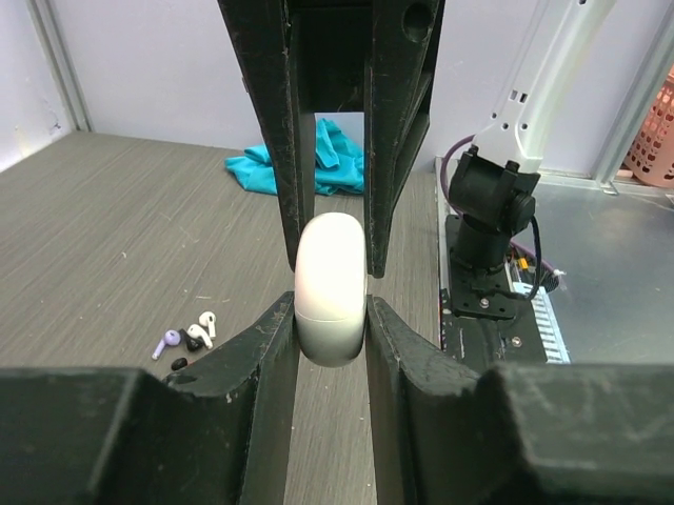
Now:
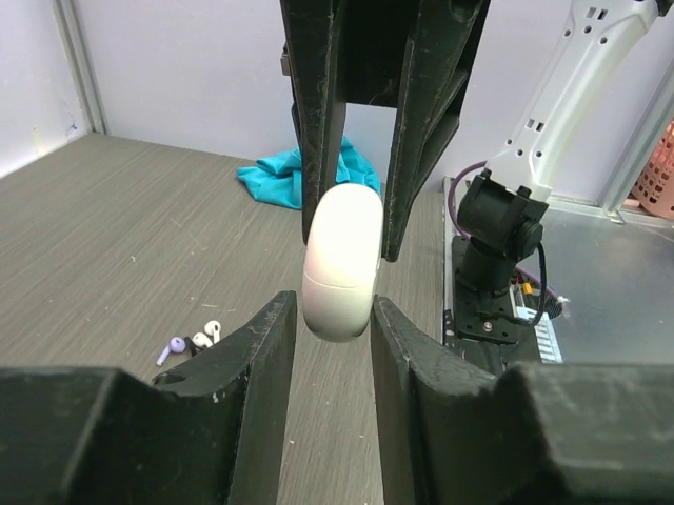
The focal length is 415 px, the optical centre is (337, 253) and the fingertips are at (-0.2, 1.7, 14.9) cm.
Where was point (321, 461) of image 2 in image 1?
[322, 445]
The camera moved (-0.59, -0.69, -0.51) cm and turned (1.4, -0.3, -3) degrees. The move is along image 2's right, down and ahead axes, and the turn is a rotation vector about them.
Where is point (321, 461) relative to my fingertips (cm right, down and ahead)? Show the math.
Same point in image 1: (322, 445)
Lens distortion: small
With the camera's turn undone = (322, 445) rotated by (-1.4, 0.3, 3) degrees = (314, 456)
Parallax in x = 314 − 321 = -7 px, too small to triangulate
Depth ≈ 34.1 cm
Right of the camera ≈ -1.3 cm
Down from the camera ≈ 17.3 cm
From the fingertips = (right, down, depth) − fingertips = (-1.3, 17.3, 34.1) − (-0.2, 1.7, 14.9) = (-1.1, 15.6, 19.2) cm
Would closing now pinch that exact spot? no
